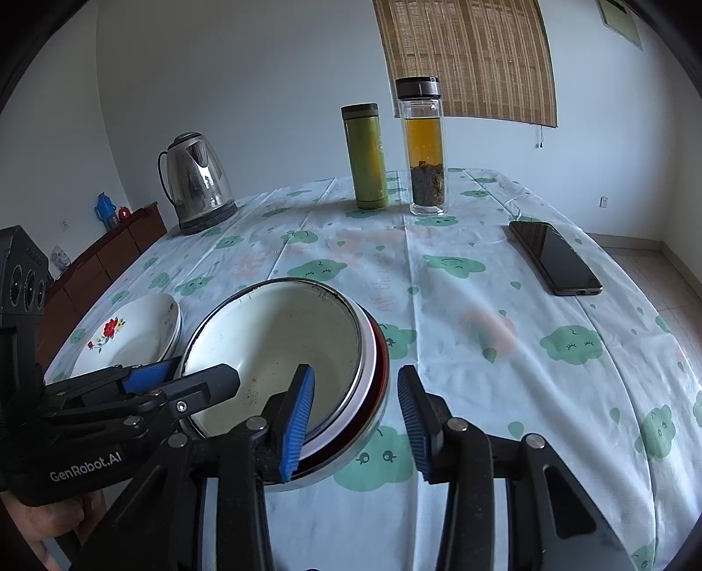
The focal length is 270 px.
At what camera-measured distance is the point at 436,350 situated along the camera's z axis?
0.20 metres

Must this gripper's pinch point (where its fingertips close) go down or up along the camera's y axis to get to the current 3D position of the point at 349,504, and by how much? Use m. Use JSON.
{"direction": "down", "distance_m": 0.078}

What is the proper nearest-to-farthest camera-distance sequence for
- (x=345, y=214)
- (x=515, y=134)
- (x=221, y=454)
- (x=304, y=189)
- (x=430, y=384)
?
1. (x=221, y=454)
2. (x=430, y=384)
3. (x=345, y=214)
4. (x=304, y=189)
5. (x=515, y=134)

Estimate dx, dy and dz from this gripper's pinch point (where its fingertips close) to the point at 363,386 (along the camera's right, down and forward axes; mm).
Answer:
(3, -1, -20)

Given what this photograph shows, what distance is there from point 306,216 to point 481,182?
0.39m

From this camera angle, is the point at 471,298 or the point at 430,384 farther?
the point at 471,298

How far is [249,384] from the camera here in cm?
16.3

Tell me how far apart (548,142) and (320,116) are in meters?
1.58

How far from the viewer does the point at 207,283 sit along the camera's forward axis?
33.8 cm

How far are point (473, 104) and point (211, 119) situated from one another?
1.82m

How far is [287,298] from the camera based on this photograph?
0.543 ft

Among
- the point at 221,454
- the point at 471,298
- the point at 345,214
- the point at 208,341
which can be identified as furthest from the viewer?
the point at 345,214

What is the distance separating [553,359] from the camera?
0.546ft

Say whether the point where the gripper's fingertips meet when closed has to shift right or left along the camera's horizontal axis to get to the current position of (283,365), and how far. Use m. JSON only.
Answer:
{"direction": "left", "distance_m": 0.048}

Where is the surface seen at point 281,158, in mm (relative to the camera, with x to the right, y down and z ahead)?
(-497, -986, 1619)

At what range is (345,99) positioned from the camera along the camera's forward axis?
4.384 ft

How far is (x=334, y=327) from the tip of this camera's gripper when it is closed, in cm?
3.3

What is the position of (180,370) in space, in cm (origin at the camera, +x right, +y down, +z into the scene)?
(-10.4, 4.1, 13.4)

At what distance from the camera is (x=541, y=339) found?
18.4 cm

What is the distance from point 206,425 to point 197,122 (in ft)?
7.27

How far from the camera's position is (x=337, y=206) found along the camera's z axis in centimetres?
48.4

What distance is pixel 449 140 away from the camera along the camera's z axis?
1433mm

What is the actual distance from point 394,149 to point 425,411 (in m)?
1.78

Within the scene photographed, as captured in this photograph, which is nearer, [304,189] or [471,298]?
[471,298]

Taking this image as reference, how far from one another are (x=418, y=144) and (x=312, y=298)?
0.32m

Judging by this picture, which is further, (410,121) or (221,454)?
(410,121)

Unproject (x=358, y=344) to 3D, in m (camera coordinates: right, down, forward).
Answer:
(0.002, 0.019, 0.123)
